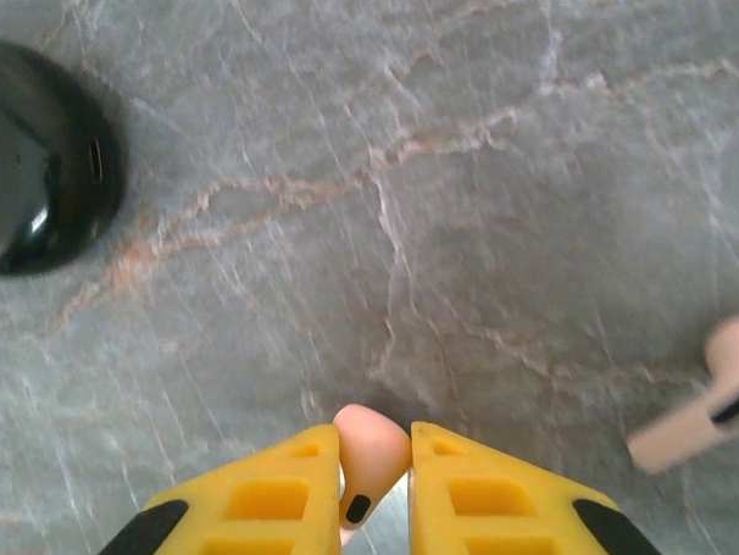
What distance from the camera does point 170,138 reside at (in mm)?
101

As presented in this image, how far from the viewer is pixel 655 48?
7.2 cm

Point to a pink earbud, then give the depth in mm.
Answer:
(371, 453), 85 mm

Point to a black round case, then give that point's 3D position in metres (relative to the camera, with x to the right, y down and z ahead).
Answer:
(39, 162), at (-0.062, -0.021, 0.089)

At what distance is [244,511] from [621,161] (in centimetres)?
8.1

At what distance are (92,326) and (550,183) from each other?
10.9 cm

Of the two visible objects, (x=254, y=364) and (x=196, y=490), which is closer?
(x=196, y=490)

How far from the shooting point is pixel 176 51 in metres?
0.10

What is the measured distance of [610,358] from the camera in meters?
0.08

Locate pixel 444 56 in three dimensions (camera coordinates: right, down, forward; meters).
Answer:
(0.013, -0.038, 0.082)

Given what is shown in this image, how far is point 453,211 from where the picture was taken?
0.283ft

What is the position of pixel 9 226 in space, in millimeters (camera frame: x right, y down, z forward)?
(-70, -10, 93)

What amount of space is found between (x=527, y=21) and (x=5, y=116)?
0.313 feet

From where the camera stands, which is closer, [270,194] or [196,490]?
[196,490]

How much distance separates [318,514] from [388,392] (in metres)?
0.04

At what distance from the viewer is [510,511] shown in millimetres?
72

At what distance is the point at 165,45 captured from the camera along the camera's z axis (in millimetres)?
98

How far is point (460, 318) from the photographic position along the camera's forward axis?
89mm
